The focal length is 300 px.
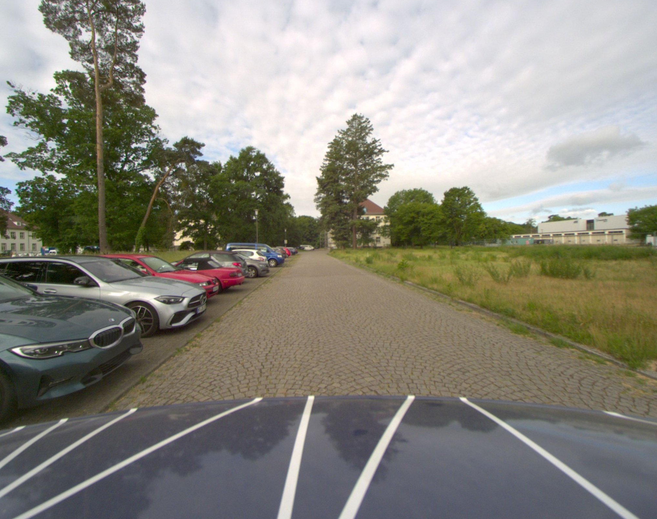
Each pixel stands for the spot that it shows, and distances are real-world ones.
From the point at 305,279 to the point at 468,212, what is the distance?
47130 millimetres

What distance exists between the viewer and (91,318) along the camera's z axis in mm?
3609

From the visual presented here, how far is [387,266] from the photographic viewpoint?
17536 mm

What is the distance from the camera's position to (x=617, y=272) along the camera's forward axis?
1343cm

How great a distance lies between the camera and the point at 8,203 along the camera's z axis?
40.6 metres

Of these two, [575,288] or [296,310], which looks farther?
[575,288]

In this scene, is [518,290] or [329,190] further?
[329,190]

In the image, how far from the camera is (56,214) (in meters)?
57.2

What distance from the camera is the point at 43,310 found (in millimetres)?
3670

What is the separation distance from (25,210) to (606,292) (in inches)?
3252

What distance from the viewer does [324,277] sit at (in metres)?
15.2

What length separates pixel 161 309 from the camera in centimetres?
504

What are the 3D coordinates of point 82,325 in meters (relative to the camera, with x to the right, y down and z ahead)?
(-2.86, 0.76, 3.32)

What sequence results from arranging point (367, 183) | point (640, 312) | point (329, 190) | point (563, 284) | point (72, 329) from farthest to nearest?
point (329, 190) → point (367, 183) → point (563, 284) → point (640, 312) → point (72, 329)

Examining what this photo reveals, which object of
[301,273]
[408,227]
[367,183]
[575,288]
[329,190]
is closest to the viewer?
[575,288]

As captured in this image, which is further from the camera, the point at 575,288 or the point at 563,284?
the point at 563,284

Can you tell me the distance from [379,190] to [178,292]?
58.9 metres

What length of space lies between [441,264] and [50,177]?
74.0 metres

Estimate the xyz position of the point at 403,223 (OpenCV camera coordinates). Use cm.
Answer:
(1770, -858, 7083)

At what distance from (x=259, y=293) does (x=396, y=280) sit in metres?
6.25

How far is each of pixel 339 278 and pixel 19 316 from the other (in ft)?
38.3

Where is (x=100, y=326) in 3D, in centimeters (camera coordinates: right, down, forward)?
(-280, 82, 351)

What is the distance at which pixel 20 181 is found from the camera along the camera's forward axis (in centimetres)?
5364
